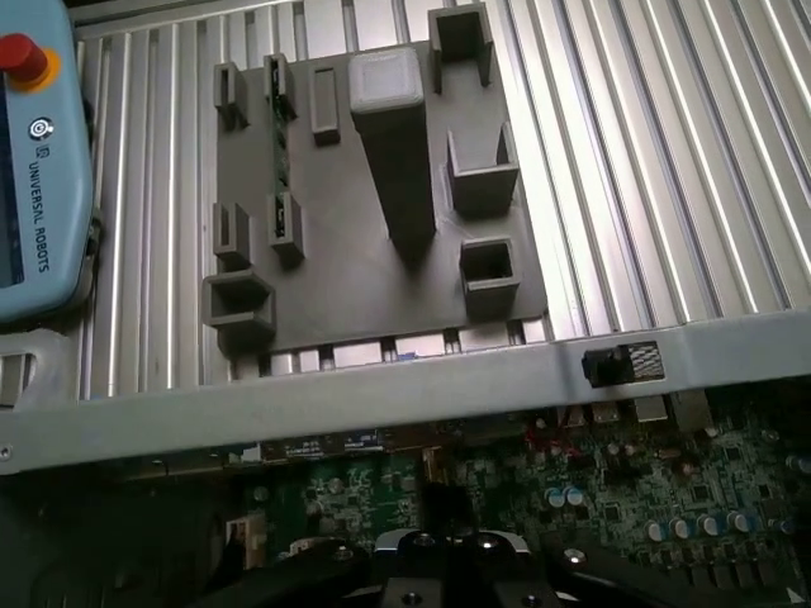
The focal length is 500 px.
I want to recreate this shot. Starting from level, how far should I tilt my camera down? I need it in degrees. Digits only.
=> 72
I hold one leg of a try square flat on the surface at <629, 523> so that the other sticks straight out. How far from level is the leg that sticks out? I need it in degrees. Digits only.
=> 89
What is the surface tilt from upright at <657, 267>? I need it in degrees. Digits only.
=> 90
